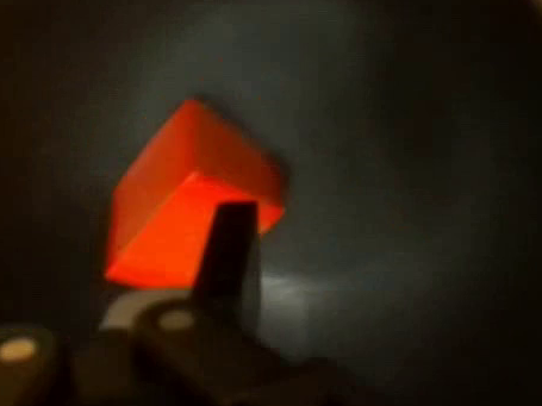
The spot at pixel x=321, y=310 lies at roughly 273 mm from the camera.
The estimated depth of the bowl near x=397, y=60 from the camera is 234 mm.
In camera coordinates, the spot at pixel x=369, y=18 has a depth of 231 mm.
